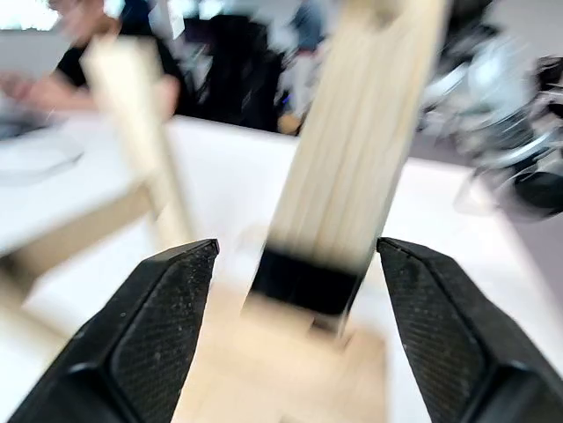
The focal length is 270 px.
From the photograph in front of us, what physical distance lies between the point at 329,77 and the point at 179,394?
5.05 inches

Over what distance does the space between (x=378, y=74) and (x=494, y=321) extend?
0.333ft

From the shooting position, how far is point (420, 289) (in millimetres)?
71

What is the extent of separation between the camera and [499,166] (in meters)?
0.291

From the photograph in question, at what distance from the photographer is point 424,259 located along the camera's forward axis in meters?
0.071

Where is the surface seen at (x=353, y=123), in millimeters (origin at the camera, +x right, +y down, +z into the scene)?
(27, -45, 113)

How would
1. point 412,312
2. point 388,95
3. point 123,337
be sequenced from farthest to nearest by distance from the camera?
point 388,95, point 412,312, point 123,337

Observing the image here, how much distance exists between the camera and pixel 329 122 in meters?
0.115

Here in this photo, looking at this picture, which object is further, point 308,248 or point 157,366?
point 308,248

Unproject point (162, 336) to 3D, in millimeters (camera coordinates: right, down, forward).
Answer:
(-30, 25, 64)

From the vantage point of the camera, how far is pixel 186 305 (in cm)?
7.7

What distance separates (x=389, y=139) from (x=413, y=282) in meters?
0.063

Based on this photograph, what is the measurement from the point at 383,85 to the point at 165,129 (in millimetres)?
157

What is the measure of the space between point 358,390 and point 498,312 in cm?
15.2

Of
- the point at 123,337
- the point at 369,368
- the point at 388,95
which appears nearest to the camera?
the point at 123,337

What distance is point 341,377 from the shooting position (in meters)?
0.184

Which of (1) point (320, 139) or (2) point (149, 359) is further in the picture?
(1) point (320, 139)

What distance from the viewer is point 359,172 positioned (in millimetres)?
111

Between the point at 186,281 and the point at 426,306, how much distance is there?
0.065 metres

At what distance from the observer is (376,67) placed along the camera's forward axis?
0.112 meters

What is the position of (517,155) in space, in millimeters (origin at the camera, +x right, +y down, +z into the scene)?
(234, -76, 274)

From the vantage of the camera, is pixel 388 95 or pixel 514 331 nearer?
pixel 514 331

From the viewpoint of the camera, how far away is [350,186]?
0.111 metres
